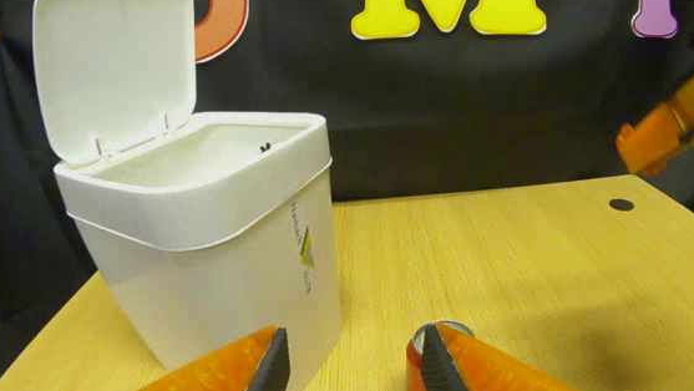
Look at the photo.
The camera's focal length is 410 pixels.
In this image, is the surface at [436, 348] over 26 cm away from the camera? no
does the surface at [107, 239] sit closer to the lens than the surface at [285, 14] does yes
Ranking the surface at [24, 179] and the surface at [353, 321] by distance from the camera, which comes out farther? the surface at [24, 179]
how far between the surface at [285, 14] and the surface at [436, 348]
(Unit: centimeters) about 61.2 cm
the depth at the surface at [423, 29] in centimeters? about 57.7 cm
